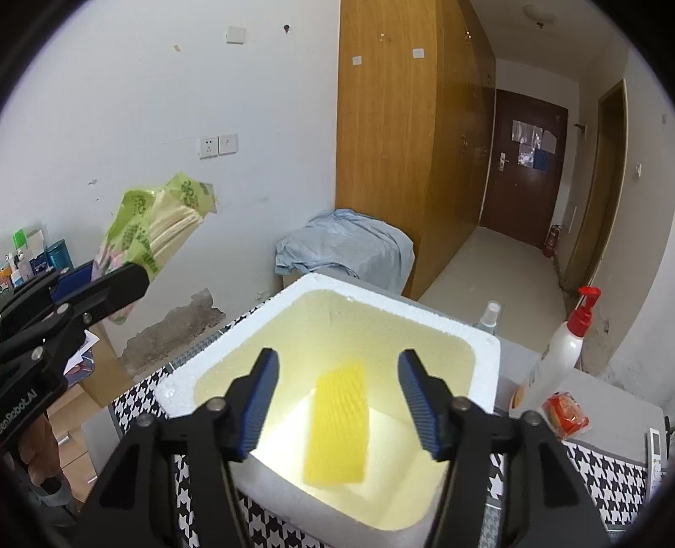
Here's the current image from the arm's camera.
**Question:** Let me know the depth of the surface at x=320, y=145.
[a] 128 cm
[b] 424 cm
[c] 233 cm
**Answer:** [a] 128 cm

**Question:** Compute the depth of the surface at x=347, y=349 in camera coordinates.
[a] 24 cm
[b] 14 cm
**Answer:** [a] 24 cm

**Question:** closer to camera: the surface at x=400, y=159 or the surface at x=525, y=277?
[a] the surface at x=525, y=277
[b] the surface at x=400, y=159
**Answer:** [b] the surface at x=400, y=159

**Question:** Can you tell how far the surface at x=523, y=267 is from the camera?
[a] 440 cm
[b] 227 cm
**Answer:** [b] 227 cm

**Question:** Please report the distance between the lens and the surface at x=364, y=338.
[a] 22 cm
[b] 35 cm
[c] 9 cm
[d] 14 cm
**Answer:** [a] 22 cm

